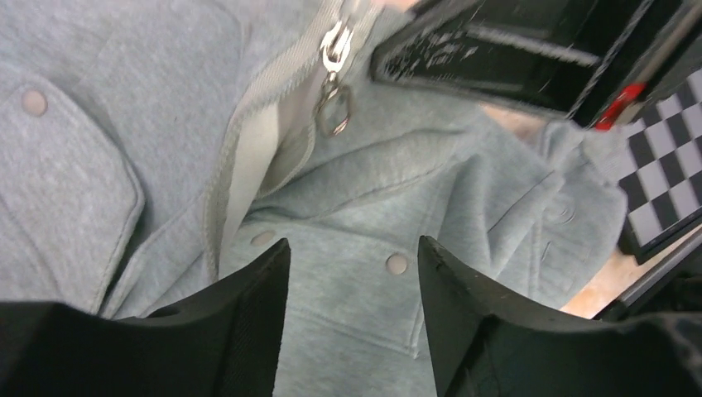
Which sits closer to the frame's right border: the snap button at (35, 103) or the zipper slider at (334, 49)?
the zipper slider
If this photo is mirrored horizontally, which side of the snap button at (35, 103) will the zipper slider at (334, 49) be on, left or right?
left
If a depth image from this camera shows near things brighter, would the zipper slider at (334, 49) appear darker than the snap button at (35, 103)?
no
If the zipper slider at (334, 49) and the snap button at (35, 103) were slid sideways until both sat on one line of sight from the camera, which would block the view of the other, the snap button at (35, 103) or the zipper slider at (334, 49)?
the zipper slider
